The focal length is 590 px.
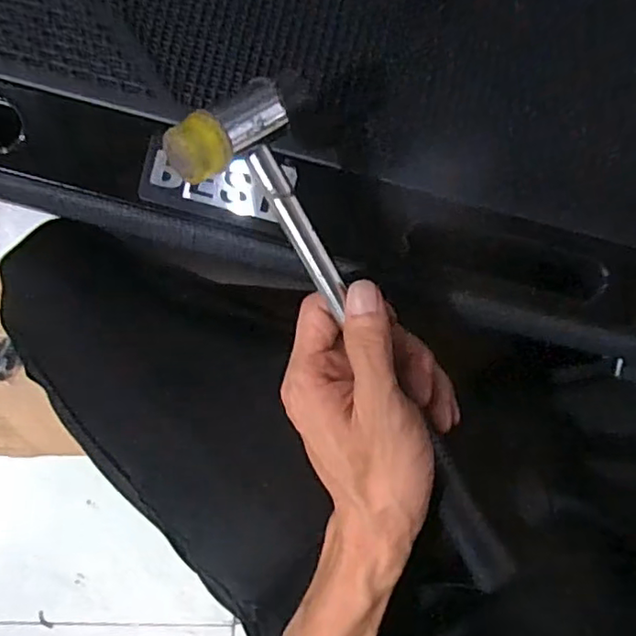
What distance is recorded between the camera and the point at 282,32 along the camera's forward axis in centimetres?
30.6

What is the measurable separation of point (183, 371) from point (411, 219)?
20.3 cm

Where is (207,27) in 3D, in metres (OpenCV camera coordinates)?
(-0.056, -0.148, 0.302)

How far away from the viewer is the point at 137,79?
300 millimetres

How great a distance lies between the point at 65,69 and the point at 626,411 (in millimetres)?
359

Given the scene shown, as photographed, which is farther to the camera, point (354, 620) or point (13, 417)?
point (13, 417)

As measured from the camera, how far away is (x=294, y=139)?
0.30 m

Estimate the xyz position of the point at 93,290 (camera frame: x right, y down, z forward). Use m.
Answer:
(-0.159, -0.019, 0.421)

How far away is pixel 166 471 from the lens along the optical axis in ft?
1.36

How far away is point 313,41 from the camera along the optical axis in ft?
1.01

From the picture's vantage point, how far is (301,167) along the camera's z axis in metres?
0.30

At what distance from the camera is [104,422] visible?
16.77 inches

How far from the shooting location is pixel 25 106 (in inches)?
11.78

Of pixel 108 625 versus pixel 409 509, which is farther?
pixel 108 625

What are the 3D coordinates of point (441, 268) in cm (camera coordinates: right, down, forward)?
(6.5, -2.6, 31.0)

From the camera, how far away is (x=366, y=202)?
0.30m

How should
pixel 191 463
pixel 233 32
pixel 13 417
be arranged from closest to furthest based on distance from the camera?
pixel 233 32 < pixel 191 463 < pixel 13 417

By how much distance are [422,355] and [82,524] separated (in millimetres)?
494

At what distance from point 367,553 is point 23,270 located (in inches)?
13.49

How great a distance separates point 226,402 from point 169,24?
9.43 inches

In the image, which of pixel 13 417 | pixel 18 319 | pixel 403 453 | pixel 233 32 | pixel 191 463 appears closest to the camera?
pixel 403 453

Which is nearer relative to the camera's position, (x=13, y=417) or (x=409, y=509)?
(x=409, y=509)

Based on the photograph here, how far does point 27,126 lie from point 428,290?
0.22m
